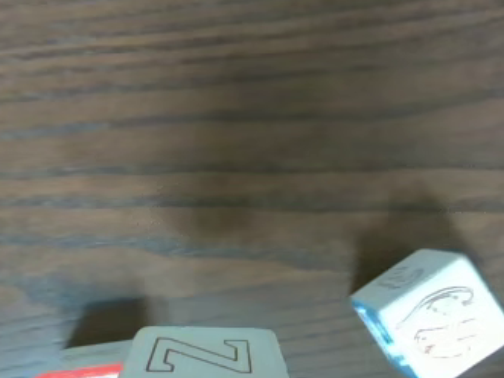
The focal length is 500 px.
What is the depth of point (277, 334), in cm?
17.2
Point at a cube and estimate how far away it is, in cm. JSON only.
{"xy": [428, 308], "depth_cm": 14.2}
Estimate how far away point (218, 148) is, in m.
0.17
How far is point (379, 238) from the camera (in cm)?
17.2
